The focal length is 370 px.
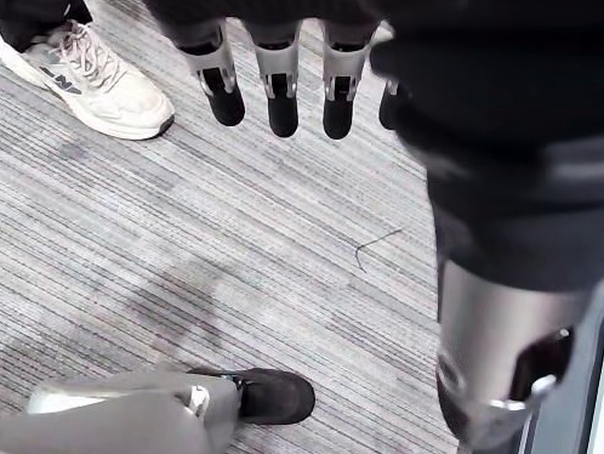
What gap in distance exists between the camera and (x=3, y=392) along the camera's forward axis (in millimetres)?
471

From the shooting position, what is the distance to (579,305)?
73 millimetres

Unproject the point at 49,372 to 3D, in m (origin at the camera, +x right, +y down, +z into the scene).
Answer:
(-0.316, 0.181, 0.485)

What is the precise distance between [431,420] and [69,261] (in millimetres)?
566

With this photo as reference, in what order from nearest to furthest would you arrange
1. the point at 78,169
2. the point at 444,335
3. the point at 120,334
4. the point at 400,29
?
the point at 400,29
the point at 444,335
the point at 120,334
the point at 78,169

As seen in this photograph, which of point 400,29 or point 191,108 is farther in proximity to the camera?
point 191,108

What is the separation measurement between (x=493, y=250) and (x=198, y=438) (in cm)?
23.5

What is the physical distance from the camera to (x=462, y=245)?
72 mm

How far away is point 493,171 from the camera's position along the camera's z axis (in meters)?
0.060

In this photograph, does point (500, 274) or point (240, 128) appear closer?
point (500, 274)

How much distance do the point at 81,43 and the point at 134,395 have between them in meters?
0.480

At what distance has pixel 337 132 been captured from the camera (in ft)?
0.659

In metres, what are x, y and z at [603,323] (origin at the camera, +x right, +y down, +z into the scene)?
(0.402, 0.128, 0.470)

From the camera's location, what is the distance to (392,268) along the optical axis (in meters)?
0.611

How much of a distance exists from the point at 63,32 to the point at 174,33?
52.0cm

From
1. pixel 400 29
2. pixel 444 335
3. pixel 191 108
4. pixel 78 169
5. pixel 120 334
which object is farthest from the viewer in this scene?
pixel 191 108

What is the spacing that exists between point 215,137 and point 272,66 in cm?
49.2

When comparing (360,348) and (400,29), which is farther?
(360,348)

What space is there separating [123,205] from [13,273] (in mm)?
156

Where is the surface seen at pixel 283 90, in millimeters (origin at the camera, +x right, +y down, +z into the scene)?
(-8, -63, 168)

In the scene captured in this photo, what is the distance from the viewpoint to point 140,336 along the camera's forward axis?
514 millimetres

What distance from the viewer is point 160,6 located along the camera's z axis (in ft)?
0.284

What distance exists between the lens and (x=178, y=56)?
0.647m
